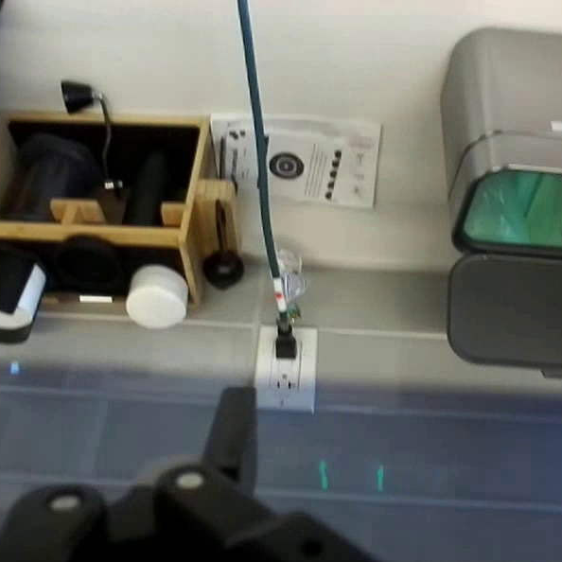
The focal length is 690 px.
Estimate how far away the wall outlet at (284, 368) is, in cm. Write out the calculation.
Real span ≈ 6.8 cm
Endpoints: (255, 367), (316, 370)
Span in the image = √((316 − 255)² + (370 − 367)²) = 61 px
Distance from the camera = focal length × real span ÷ span in the image = 690 × 6.8 ÷ 61 = 76.9 cm
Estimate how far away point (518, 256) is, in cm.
68.5
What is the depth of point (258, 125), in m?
0.635
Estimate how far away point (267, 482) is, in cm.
71.1
